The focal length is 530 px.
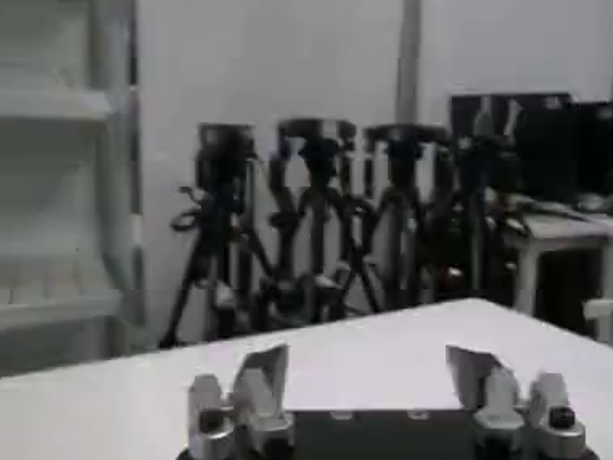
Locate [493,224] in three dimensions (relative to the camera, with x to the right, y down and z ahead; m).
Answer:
(0.549, -0.016, 1.526)

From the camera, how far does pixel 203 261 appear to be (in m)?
1.34

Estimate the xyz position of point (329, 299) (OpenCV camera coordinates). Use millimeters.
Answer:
(63, 187, 1421)

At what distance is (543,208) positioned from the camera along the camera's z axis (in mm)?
1937

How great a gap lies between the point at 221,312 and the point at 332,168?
45.2 centimetres

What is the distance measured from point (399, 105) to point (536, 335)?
1381 mm

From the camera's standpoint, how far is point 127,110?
34.69 inches

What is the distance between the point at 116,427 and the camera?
1.529ft

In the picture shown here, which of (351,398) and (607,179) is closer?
(351,398)

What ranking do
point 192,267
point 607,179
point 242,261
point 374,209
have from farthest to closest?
point 607,179, point 374,209, point 192,267, point 242,261

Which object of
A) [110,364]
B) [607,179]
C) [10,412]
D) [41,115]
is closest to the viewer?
[10,412]

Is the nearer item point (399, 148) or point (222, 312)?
point (222, 312)

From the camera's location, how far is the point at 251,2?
162.5 centimetres

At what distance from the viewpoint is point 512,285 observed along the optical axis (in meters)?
1.53

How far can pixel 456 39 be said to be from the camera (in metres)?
2.00

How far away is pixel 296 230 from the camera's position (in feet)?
4.31

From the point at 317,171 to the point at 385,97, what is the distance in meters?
0.69

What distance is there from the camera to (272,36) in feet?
5.50

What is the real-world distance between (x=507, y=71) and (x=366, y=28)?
712 mm

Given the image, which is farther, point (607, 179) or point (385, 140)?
point (607, 179)

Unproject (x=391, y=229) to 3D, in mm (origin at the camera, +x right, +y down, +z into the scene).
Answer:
(255, -2, 1561)

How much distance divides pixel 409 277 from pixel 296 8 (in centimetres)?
93.1

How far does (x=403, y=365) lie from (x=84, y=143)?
1.01 meters
